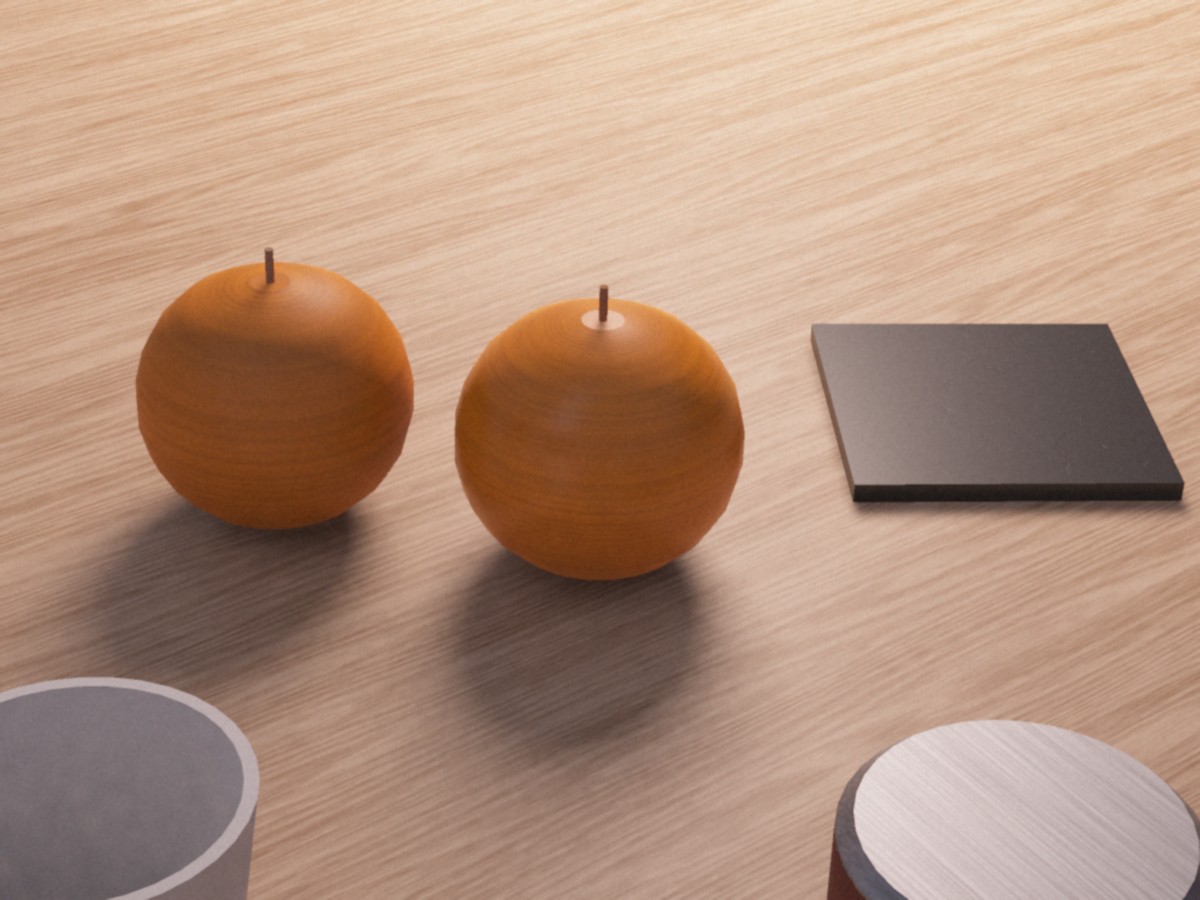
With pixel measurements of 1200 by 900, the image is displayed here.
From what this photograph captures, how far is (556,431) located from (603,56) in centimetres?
40.5

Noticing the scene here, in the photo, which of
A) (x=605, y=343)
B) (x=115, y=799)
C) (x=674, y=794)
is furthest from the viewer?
(x=605, y=343)

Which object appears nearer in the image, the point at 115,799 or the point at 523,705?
the point at 115,799

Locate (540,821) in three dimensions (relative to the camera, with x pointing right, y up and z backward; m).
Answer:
(-0.015, -0.091, -0.596)

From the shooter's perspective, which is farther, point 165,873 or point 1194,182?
point 1194,182

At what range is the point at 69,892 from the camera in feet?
1.696

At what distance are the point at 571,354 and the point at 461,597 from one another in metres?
0.079

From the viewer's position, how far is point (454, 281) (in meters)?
0.837

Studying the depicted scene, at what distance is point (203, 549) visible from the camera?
693 mm

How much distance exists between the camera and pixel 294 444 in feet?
2.169

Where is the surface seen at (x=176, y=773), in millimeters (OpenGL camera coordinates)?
(-88, -67, -502)

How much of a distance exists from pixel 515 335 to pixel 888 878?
20.2 cm

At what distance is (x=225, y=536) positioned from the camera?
2.293 feet

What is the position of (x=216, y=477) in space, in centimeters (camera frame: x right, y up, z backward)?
(-10.5, -0.8, -66.7)

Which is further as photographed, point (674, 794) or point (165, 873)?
point (674, 794)

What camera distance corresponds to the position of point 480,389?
25.94 inches

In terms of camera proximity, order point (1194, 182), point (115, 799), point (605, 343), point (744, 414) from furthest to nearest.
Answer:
point (1194, 182) → point (744, 414) → point (605, 343) → point (115, 799)

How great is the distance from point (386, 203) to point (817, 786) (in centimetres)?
35.4

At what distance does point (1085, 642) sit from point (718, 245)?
253mm

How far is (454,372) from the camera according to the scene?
784 mm

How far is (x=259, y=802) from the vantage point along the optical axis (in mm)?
599

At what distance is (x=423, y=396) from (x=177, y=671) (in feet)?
0.517

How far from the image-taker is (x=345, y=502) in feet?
2.246
